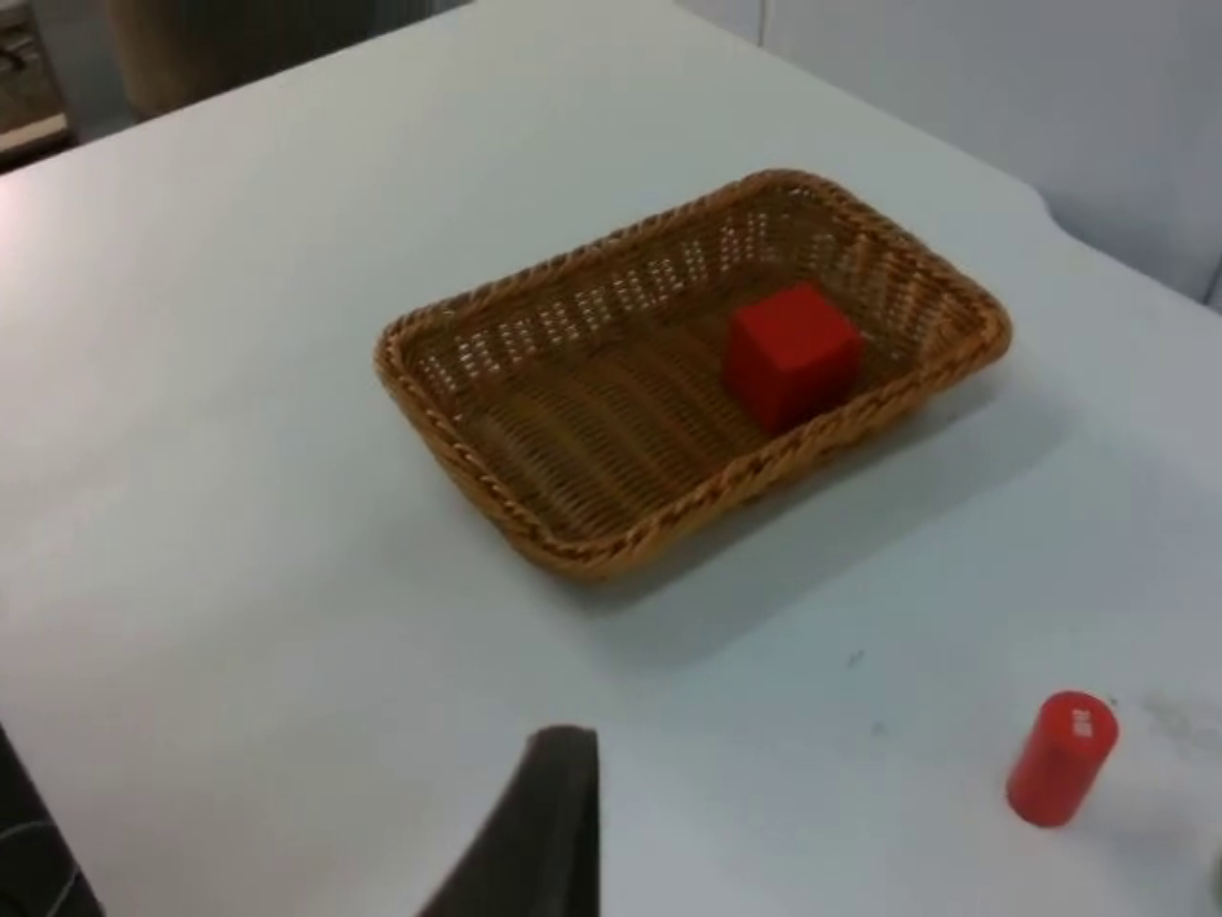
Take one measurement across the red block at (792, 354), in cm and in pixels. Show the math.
Actual size ≈ 7.5 cm
Endpoints: (727, 387), (852, 325)
Size in pixels = sqrt((852 - 727)^2 + (387 - 325)^2) = 140 px
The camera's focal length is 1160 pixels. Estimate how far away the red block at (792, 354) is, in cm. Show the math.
Distance from the camera = focal length * actual size / size in pixels = 1160 * 7.5 / 140 = 62.1 cm
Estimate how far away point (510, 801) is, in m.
0.094
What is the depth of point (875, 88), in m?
0.866
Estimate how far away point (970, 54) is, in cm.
78.7
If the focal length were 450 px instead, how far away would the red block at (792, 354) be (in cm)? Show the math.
Distance from the camera = focal length * actual size / size in pixels = 450 * 7.5 / 140 = 24.1 cm
